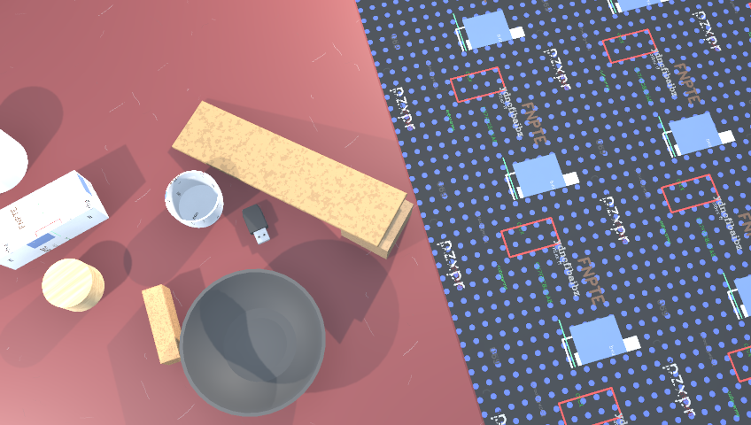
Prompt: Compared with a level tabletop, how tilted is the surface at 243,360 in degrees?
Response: 0

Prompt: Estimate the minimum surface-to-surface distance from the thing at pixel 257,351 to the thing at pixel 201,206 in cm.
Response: 6.0

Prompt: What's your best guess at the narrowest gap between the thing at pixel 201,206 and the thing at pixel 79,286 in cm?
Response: 8.6

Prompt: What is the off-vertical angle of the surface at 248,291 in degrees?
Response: 37

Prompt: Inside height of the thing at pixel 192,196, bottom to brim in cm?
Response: 3.2

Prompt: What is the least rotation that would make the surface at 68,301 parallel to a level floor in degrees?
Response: 1

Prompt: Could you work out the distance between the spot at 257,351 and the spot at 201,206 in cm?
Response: 14.9

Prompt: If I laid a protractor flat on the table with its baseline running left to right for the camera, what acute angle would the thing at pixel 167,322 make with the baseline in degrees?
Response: 71

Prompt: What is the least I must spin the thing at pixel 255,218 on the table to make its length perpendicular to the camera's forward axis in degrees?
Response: 65

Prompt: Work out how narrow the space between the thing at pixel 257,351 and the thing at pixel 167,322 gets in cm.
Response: 1.0

